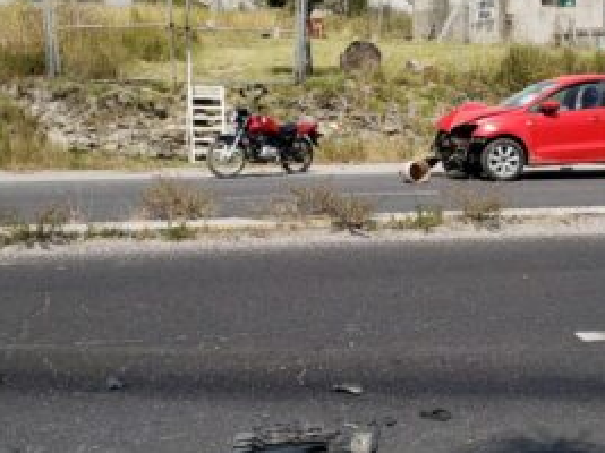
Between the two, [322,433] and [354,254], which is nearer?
[322,433]

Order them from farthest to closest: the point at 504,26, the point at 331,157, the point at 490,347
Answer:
the point at 504,26, the point at 331,157, the point at 490,347

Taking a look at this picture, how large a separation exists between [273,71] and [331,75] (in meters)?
2.56

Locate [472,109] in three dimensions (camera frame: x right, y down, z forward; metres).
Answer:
(2.47, -1.70, 17.90)

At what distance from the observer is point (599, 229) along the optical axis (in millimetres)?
11207

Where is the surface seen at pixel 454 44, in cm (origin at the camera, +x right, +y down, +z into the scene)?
(435, -525, 3529)

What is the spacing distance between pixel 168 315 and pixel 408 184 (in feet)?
30.6

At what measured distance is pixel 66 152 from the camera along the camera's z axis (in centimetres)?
2260

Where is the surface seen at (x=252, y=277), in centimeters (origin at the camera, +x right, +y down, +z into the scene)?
(-35, 36, 910)

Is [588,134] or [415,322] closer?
[415,322]

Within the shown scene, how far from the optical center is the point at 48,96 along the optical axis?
2445 centimetres

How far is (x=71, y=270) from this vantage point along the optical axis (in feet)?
31.1

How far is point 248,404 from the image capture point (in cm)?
602

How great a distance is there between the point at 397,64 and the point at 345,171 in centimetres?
820

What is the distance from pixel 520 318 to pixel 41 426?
10.4 feet

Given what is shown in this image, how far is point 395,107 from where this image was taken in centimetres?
2480

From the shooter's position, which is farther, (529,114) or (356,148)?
(356,148)

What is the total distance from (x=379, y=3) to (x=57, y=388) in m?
38.4

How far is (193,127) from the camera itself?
22958 mm

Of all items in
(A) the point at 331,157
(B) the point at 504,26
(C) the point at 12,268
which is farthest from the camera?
(B) the point at 504,26

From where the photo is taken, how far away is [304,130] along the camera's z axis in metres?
19.9

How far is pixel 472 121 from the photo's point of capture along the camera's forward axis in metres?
17.4

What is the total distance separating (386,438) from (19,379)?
2.12 meters
